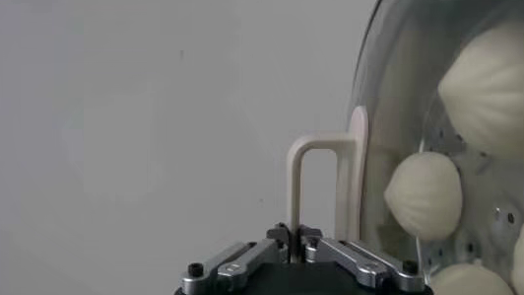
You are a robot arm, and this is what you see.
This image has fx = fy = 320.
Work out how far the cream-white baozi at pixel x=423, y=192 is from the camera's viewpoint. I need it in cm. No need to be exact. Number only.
27

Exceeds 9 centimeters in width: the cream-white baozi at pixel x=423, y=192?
no

